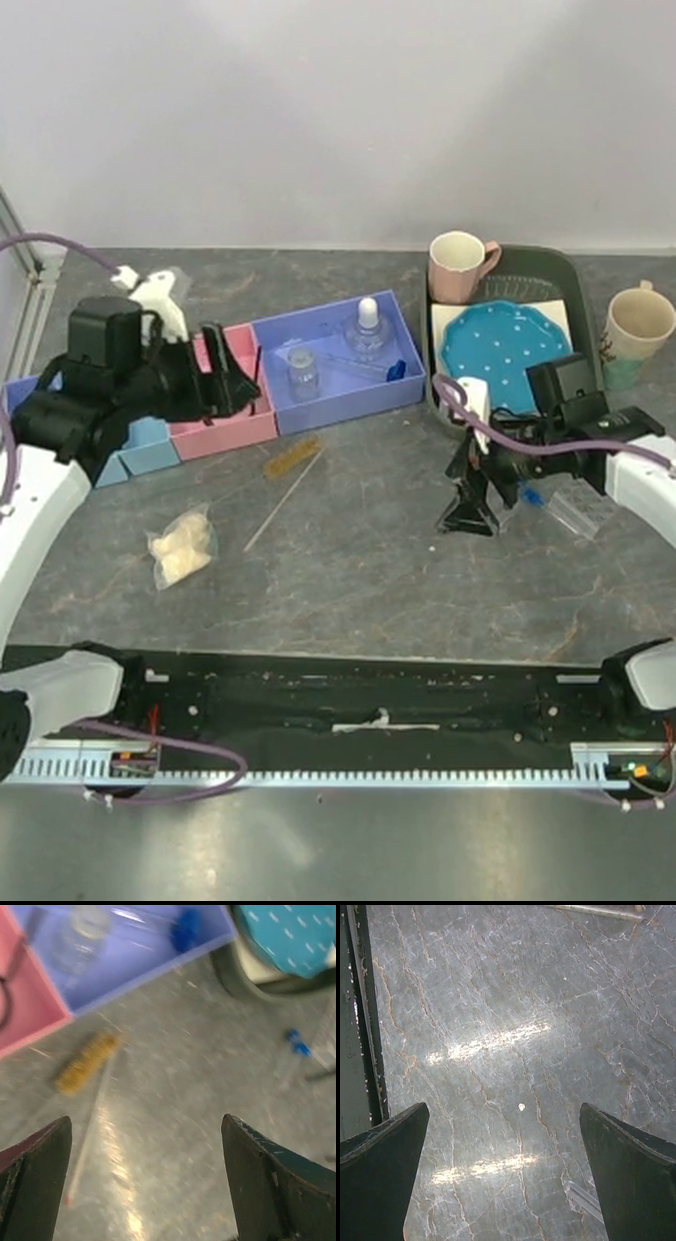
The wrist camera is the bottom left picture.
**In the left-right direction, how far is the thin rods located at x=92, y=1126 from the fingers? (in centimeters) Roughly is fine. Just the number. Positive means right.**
-6

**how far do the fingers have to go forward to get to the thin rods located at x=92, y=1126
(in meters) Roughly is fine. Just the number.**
0.12

